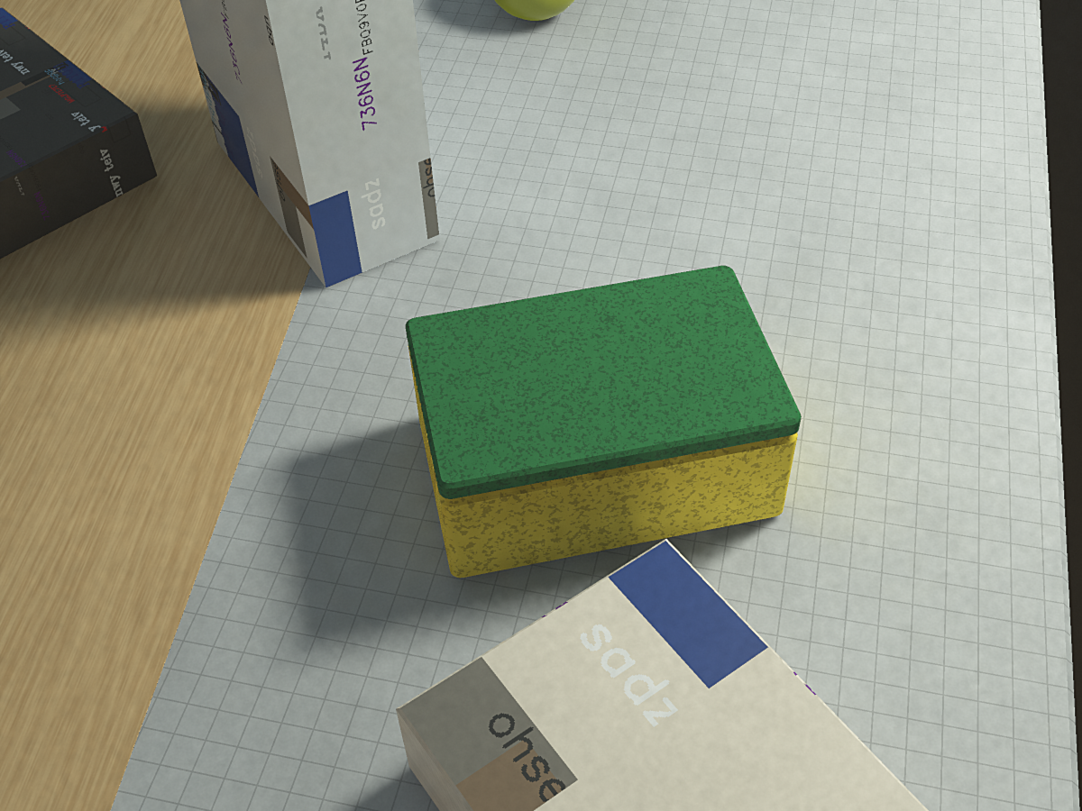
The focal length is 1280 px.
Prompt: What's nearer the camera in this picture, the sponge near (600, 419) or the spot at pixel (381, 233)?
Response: The sponge near (600, 419).

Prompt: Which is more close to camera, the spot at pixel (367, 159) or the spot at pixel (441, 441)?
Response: The spot at pixel (441, 441).

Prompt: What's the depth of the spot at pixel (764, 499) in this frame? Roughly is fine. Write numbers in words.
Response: Thirteen inches.

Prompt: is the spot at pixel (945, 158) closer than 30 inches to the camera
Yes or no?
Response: Yes.

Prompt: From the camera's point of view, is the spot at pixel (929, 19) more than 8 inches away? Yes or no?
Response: Yes.

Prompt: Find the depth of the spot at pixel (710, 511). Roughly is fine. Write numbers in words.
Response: Thirteen inches.

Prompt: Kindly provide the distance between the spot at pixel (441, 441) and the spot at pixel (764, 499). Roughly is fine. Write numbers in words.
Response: Three inches.

